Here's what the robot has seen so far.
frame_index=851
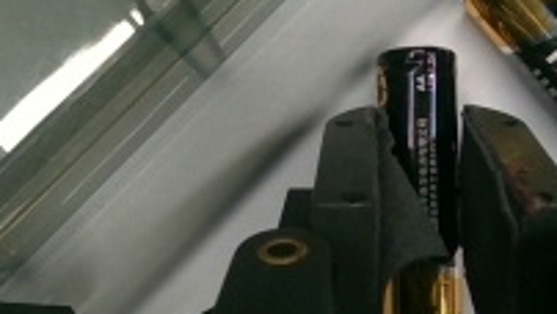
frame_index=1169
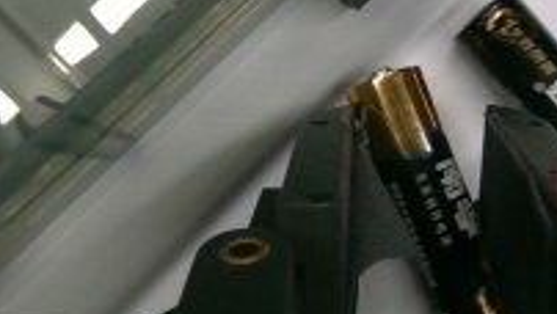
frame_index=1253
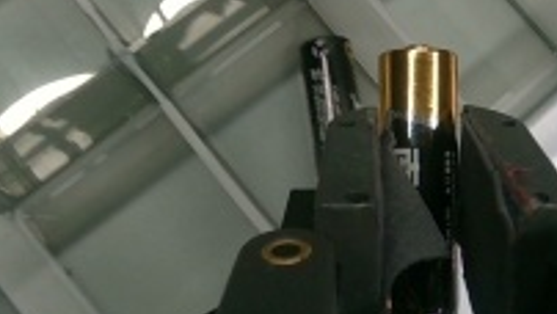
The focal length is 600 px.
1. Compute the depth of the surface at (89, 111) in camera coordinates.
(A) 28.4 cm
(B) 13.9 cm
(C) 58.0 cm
(B)
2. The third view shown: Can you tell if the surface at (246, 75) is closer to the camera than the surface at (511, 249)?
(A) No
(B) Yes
(A)
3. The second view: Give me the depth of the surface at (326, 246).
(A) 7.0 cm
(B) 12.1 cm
(A)
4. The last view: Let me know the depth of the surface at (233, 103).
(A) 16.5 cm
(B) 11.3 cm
(A)
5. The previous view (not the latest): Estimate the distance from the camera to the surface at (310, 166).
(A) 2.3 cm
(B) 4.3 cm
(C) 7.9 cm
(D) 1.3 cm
(C)
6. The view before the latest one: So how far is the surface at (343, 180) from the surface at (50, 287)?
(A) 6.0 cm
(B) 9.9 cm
(A)
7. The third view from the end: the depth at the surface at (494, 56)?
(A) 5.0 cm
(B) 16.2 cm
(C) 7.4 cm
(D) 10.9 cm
(D)
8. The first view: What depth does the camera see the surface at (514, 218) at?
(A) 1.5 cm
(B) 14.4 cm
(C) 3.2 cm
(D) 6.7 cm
(D)
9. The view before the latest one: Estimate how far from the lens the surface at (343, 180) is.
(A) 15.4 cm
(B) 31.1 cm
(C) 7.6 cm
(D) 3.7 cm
(C)
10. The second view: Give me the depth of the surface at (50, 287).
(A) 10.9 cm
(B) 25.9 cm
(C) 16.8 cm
(A)
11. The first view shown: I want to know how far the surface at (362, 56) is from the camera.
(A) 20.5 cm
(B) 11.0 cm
(B)
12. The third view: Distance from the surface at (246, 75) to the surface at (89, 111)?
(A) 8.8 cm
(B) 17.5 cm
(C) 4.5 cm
(C)
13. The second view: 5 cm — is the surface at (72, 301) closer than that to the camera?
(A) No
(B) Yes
(A)
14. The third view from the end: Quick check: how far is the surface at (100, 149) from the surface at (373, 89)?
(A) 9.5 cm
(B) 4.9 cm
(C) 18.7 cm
(B)
